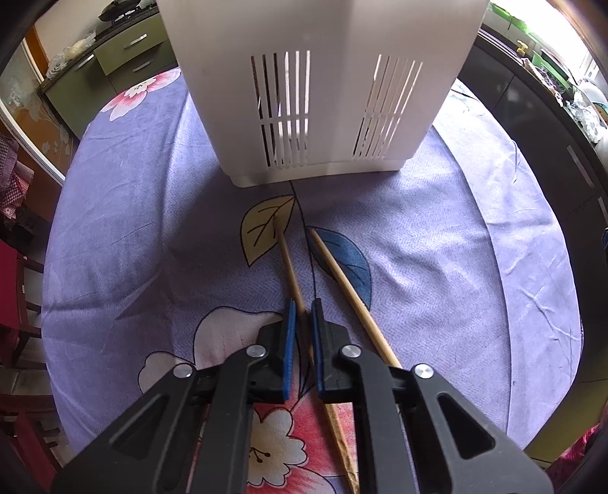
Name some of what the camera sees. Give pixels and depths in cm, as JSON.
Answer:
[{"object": "purple cloth", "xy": [133, 235], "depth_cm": 14.6}, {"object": "utensil holder", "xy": [323, 83], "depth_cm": 8.5}]

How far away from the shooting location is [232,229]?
14.7cm

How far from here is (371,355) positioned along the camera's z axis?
7.7cm

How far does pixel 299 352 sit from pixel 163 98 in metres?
0.314

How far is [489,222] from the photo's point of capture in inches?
5.97

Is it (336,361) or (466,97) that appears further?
(466,97)

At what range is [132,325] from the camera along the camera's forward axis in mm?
123

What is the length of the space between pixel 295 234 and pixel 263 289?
4.0 centimetres

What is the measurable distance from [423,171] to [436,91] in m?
0.084

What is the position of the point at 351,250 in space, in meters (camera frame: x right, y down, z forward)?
(0.030, 0.001, 0.143)

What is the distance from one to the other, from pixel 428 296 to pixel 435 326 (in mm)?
20

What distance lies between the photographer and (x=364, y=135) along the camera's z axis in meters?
0.122

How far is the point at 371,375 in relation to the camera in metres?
0.067

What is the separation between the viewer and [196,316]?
128mm

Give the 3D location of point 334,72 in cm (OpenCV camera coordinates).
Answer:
(1.4, -7.7, 8.0)

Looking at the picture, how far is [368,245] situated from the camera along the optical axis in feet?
0.476

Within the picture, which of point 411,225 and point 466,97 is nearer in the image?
point 411,225

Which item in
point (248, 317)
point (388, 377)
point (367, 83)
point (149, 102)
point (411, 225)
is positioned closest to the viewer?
point (388, 377)
